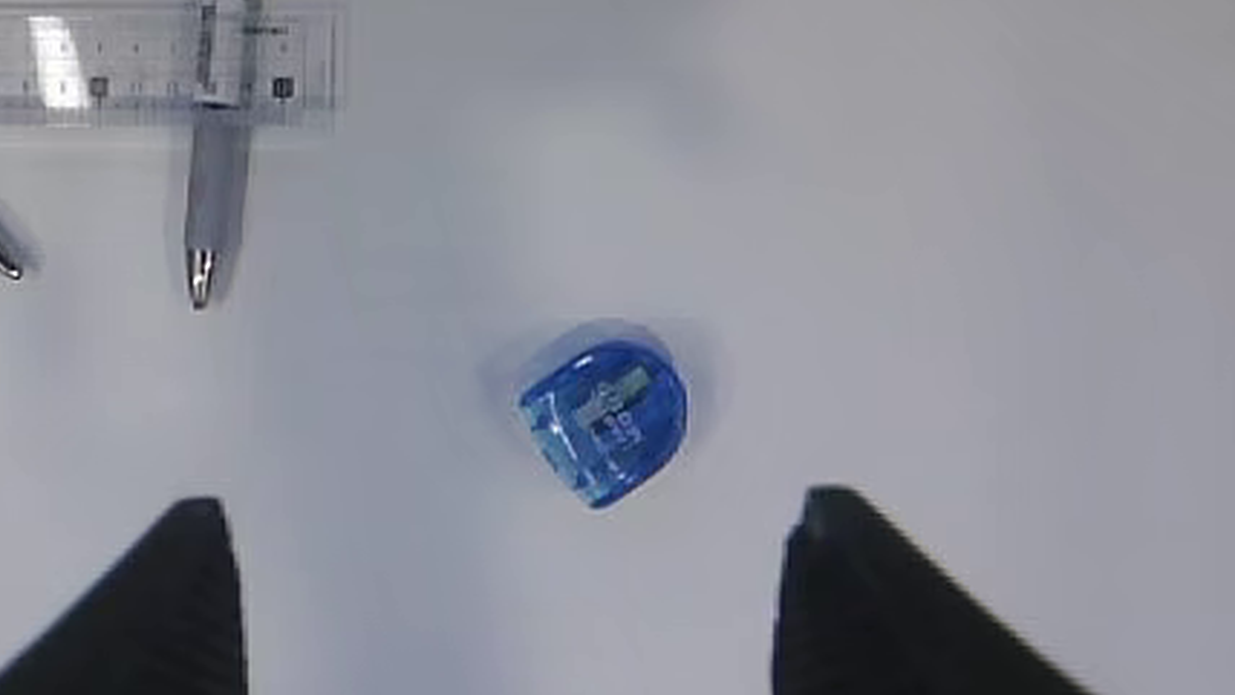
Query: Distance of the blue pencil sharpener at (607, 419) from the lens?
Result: around 14.2 in
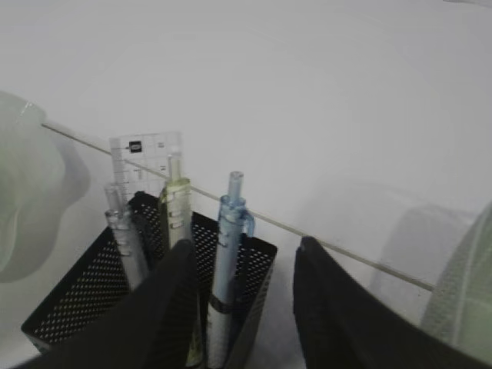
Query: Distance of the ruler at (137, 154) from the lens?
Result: around 6.3 in
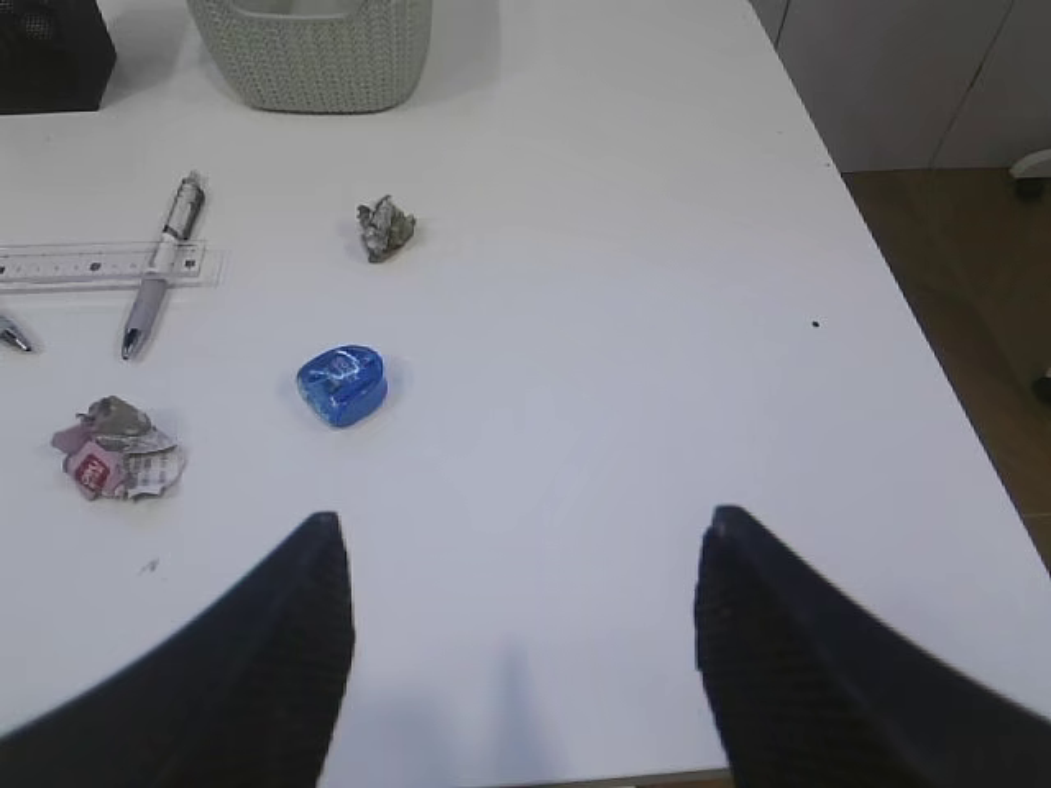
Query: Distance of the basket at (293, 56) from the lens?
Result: around 20.2 in
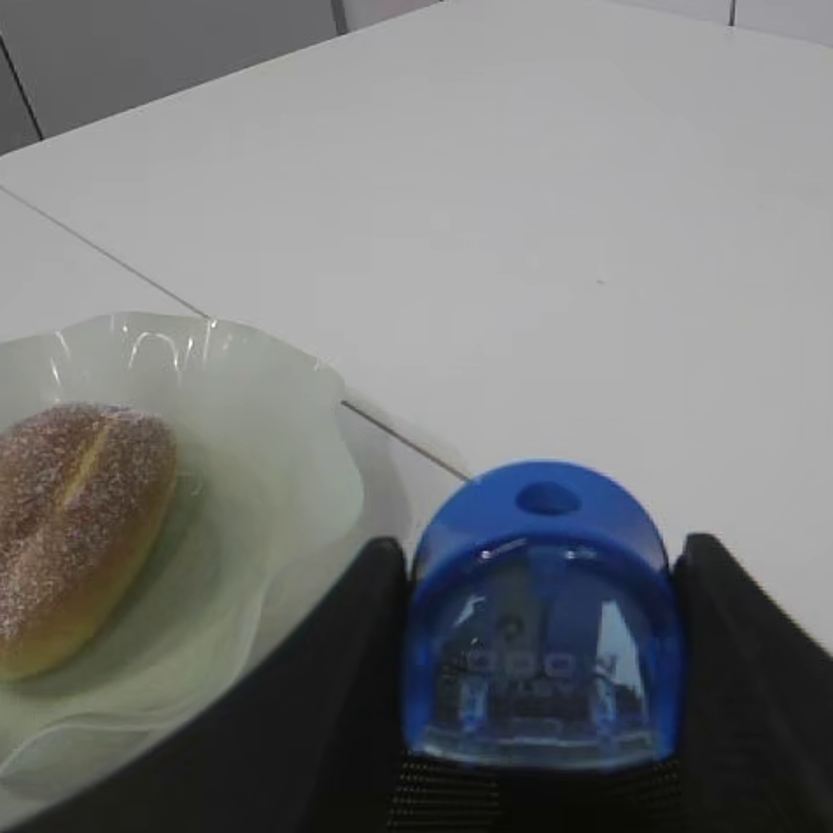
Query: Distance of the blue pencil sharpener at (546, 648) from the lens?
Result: around 4.1 in
